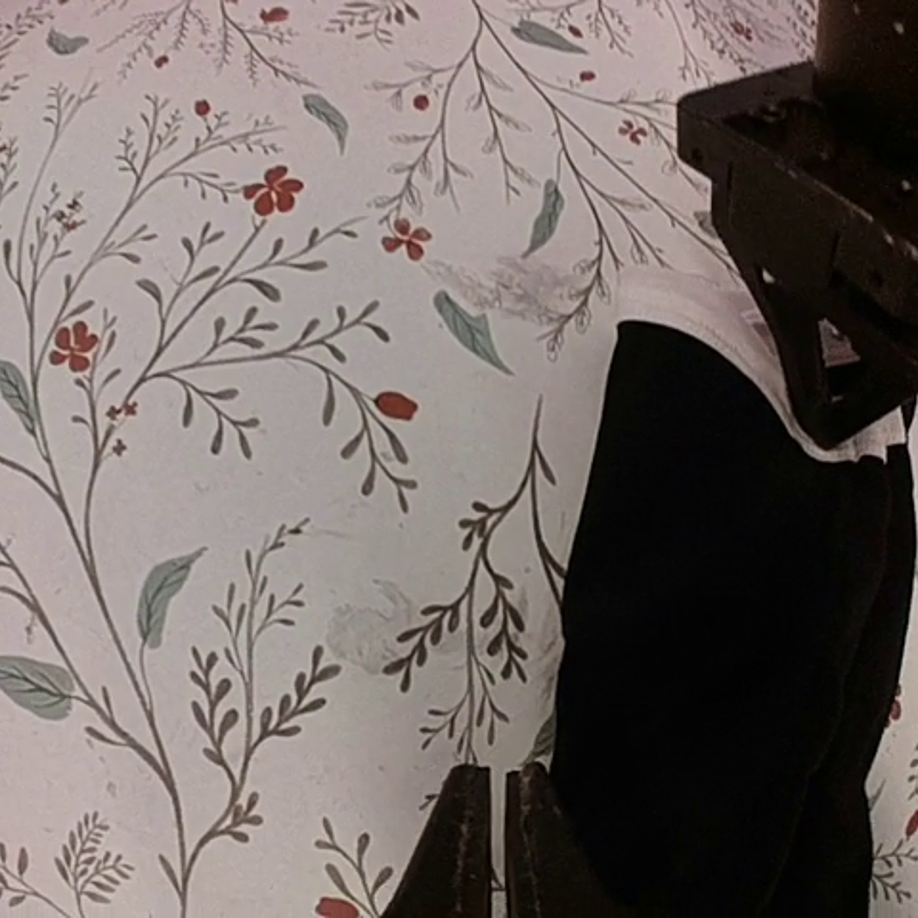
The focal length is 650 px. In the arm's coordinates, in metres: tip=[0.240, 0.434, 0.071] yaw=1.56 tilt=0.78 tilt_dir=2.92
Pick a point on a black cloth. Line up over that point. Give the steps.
Black cloth: pixel (743, 568)
Where the gripper would land: (449, 743)
Gap right in the picture ≈ 0.072 m
Gap up in the picture ≈ 0.040 m
Picture right, in the arm's axes = (cos(yaw), sin(yaw)) = (cos(1.56), sin(1.56)) = (0.011, 1.000)
Picture up, in the arm's axes = (-sin(yaw), cos(yaw)) = (-1.000, 0.011)
Move = gap right * picture right + gap up * picture up = 0.072 * (0.011, 1.000) + 0.040 * (-1.000, 0.011) = (-0.039, 0.072) m
New position = tip + move = (0.240, 0.434) + (-0.039, 0.072) = (0.201, 0.506) m
Distance to move = sqrt((-0.039)^2 + 0.072^2) = 0.082 m
Lined up already (within 0.02 m)? 0.082 >= 0.02, so no
